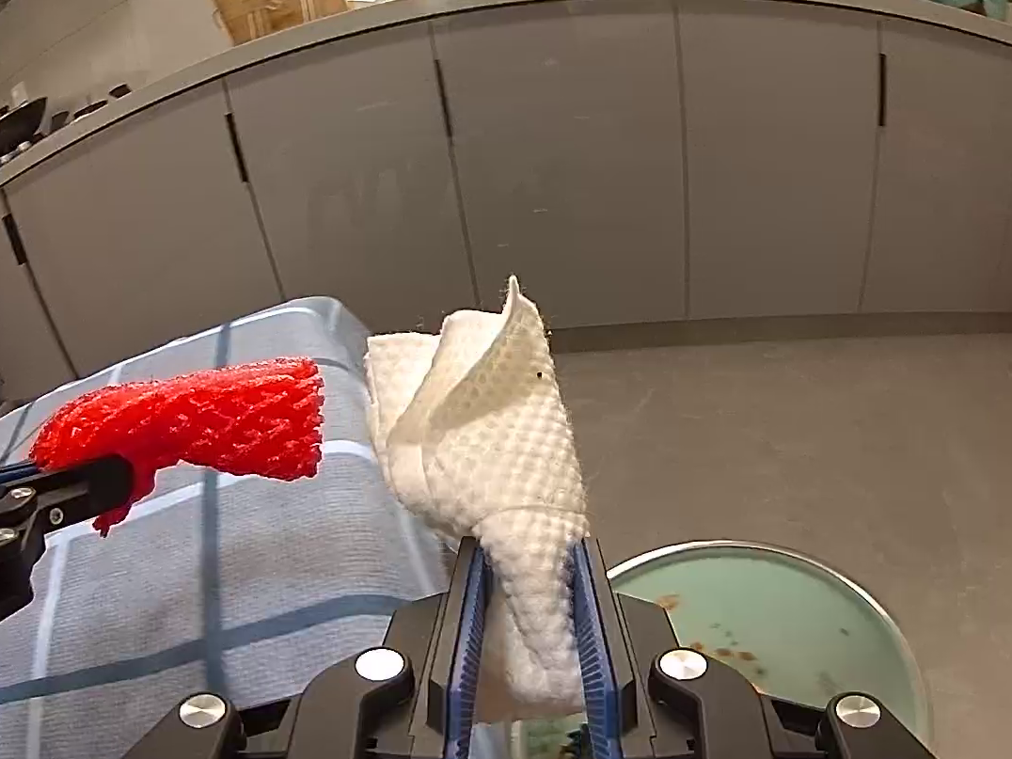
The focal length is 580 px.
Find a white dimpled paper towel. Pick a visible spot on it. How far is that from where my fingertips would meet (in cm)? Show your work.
Where the fingertips would meet: pixel (527, 573), depth: about 12.9 cm
White dimpled paper towel: pixel (492, 435), depth: about 12.8 cm
Ahead = object depth - fingertip depth = 12.8 - 12.9 = -0.1 cm
Right of the fingertips: about -0.8 cm
Down from the fingertips: about -3.1 cm
Distance = sqrt(ahead^2 + right^2 + down^2) = sqrt((-0.1)^2 + (-0.8)^2 + (-3.1)^2) = 3.2 cm
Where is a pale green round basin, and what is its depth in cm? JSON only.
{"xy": [803, 614], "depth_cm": 31.4}
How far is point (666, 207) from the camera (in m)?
1.021
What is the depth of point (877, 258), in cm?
103.0
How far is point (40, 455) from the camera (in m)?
0.139
